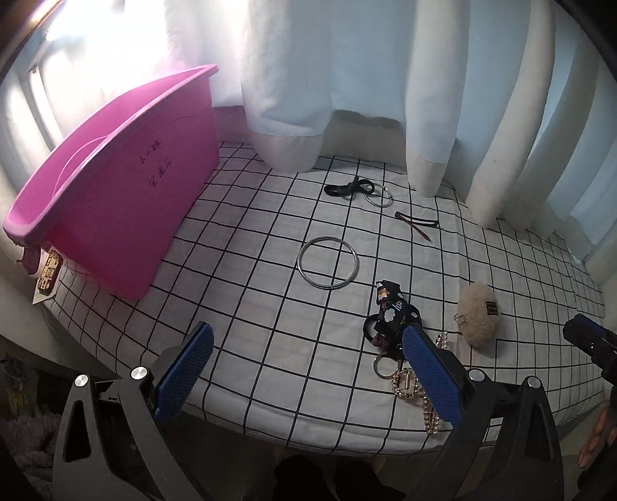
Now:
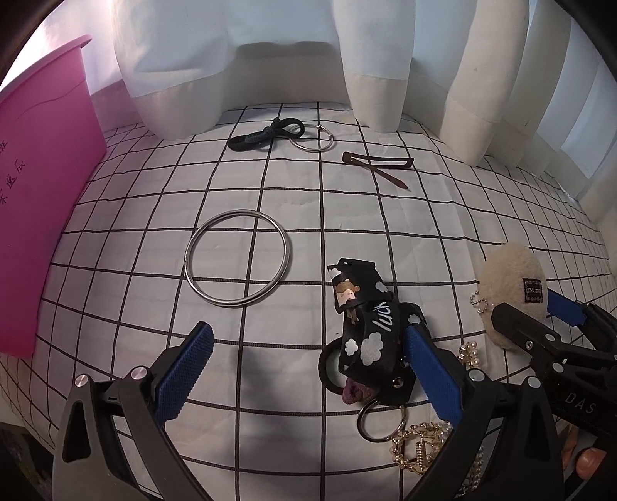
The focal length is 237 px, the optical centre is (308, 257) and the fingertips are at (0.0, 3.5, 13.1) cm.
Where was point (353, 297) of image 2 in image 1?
[386, 296]
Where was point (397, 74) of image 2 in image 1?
[440, 159]
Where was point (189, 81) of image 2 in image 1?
[301, 136]
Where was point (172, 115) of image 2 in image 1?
[284, 155]
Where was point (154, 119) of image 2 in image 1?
[268, 153]
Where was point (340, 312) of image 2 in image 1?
[378, 304]
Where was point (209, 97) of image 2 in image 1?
[313, 149]
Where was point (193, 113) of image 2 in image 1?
[300, 158]
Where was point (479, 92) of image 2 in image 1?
[494, 178]
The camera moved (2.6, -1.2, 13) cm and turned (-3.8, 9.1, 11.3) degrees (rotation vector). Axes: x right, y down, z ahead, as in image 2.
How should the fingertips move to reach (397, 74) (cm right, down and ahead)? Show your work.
In image 1: (440, 159)
Lens distortion: too large to triangulate
Depth by eye ≈ 17.1 cm
Right of the camera ≈ 8.9 cm
Down from the camera ≈ -18.3 cm
From the fingertips = (right, down, depth) - fingertips = (8.9, -18.3, 17.1) - (0.0, 3.5, 13.1) = (8.9, -21.8, 4.0) cm
Is that point where the fingertips would close? no
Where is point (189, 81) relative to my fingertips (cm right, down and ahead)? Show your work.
In image 1: (301, 136)
Lens distortion: too large to triangulate
Depth by eye ≈ 16.8 cm
Right of the camera ≈ -12.1 cm
Down from the camera ≈ -17.9 cm
From the fingertips = (right, down, depth) - fingertips = (-12.1, -17.9, 16.8) - (0.0, 3.5, 13.1) = (-12.1, -21.4, 3.7) cm
Is that point where the fingertips would close? no
